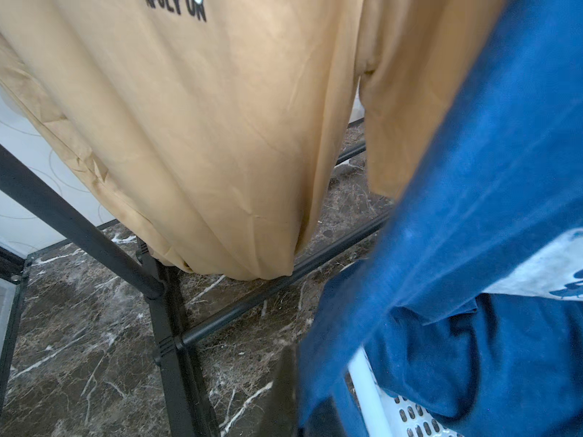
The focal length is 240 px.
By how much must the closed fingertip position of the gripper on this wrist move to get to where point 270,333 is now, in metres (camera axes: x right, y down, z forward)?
(-0.031, 0.095, 0.238)

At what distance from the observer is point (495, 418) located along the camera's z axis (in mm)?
207

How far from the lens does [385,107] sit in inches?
5.33

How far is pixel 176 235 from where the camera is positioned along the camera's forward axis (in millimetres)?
309

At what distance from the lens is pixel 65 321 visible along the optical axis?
379 mm

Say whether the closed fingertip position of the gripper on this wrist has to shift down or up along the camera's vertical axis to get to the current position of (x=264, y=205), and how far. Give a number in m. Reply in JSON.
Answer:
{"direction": "up", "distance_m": 0.060}

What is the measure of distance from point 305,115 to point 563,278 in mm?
216

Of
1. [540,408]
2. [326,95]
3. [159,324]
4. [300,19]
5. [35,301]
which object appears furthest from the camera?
[35,301]

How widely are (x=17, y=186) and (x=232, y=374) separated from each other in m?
0.272

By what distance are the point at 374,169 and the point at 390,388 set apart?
0.210 m

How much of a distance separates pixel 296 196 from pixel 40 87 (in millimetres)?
248

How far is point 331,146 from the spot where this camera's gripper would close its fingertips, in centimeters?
11.7

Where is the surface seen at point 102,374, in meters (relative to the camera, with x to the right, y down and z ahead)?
(-0.246, 0.191, 0.328)

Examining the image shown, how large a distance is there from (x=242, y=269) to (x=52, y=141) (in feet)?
0.776

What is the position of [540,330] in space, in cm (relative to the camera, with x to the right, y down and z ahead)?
(23.2, 9.8, 22.0)

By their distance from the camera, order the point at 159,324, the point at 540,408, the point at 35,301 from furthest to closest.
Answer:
the point at 35,301 → the point at 159,324 → the point at 540,408

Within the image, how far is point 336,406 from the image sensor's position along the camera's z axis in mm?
64

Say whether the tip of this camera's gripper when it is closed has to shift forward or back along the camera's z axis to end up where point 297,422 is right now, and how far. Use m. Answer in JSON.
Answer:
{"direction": "back", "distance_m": 0.034}

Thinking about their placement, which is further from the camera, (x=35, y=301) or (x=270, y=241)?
(x=35, y=301)

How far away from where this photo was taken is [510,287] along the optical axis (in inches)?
7.62

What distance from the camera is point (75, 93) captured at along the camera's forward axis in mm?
185

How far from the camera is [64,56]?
0.549 ft

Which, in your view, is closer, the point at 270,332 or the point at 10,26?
the point at 10,26

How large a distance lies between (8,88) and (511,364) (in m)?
0.502

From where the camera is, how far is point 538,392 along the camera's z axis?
0.677 ft

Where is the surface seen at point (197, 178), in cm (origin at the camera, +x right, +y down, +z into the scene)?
(-8.3, -3.3, 21.8)
